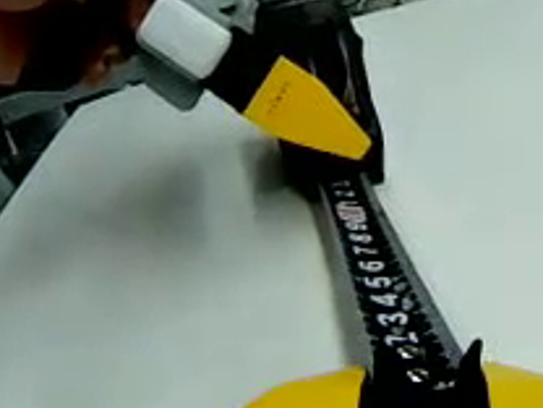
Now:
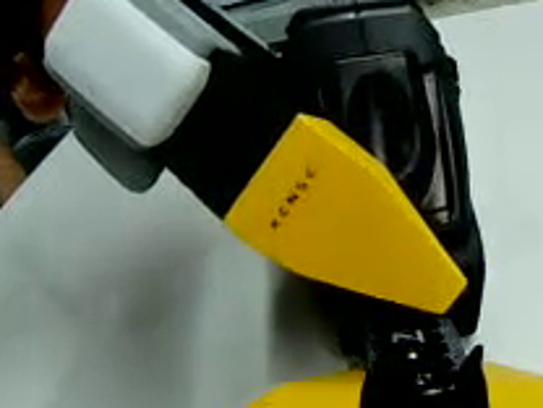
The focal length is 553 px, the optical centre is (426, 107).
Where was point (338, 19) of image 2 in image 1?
out of view
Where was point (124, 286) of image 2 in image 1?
[145, 200]
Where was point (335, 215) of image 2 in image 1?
[294, 93]
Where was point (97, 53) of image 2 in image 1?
[164, 15]
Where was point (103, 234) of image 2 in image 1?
[118, 178]
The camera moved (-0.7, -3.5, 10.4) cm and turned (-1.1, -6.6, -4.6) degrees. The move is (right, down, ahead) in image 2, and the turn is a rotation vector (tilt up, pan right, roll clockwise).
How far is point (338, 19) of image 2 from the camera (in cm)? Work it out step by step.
Same point in image 1: out of view, so can't triangulate
Estimated depth: about 14.4 cm
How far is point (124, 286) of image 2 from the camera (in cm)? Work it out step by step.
Same point in image 1: (145, 200)
Lens distortion: too large to triangulate
Estimated depth: about 18.2 cm
